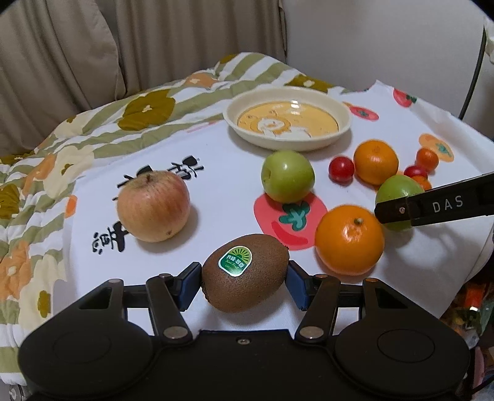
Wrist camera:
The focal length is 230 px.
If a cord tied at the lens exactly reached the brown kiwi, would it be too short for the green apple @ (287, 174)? yes
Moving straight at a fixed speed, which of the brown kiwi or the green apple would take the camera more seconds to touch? the green apple
